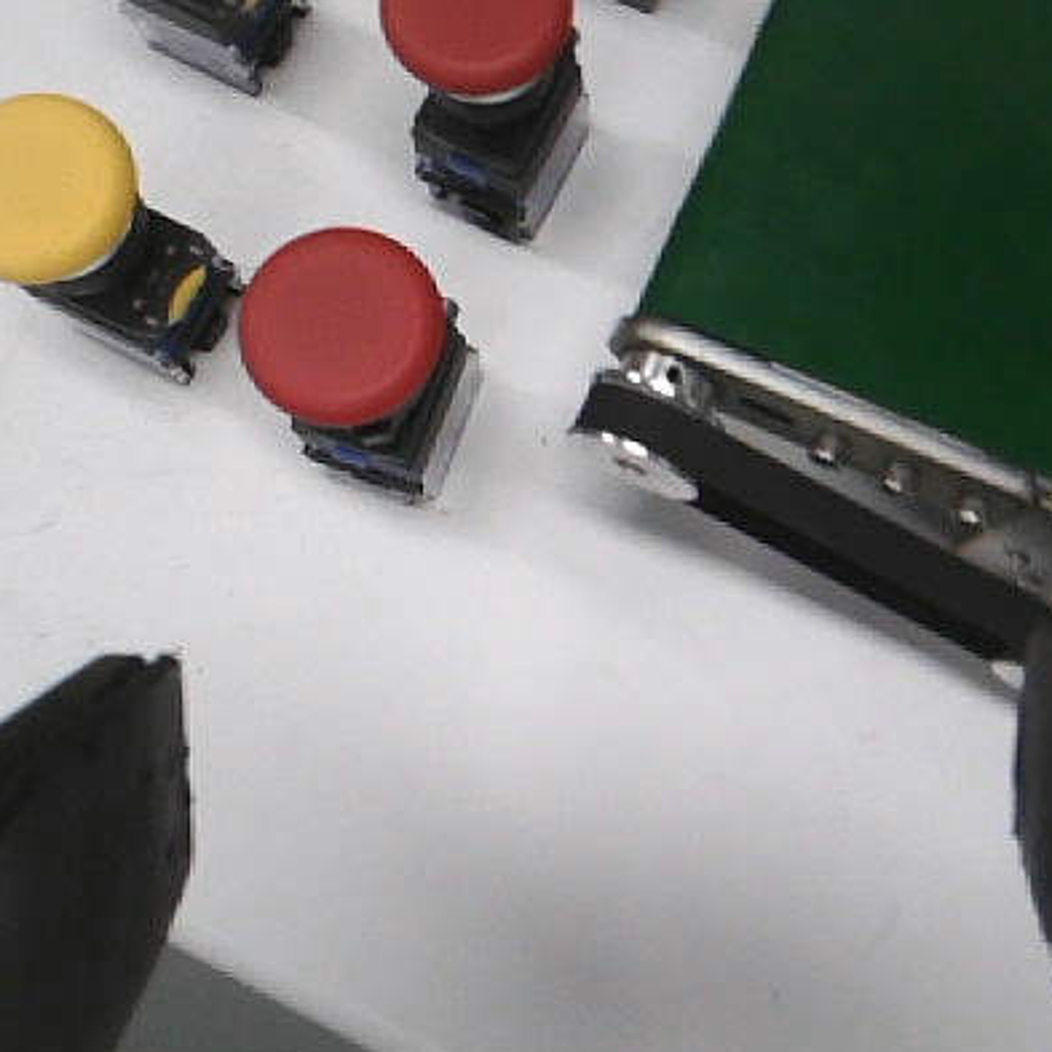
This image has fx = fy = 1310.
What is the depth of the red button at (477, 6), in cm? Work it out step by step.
Actual span ≈ 3.8 cm
Edge pixels: (381, 6), (571, 6)
Apparent span = 571 - 381 = 190 px
Distance = focal length × actual span / apparent span = 1310 × 3.8 / 190 = 26.2 cm
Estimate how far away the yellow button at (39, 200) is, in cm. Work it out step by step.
Actual span ≈ 3.7 cm
Edge pixels: (5, 100), (64, 275)
Apparent span = √((64 - 5)² + (275 - 100)²) = 185 px
Distance = focal length × actual span / apparent span = 1310 × 3.7 / 185 = 26.2 cm
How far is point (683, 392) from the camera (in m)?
0.245
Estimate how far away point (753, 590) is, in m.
0.304
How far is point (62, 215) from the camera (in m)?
0.249
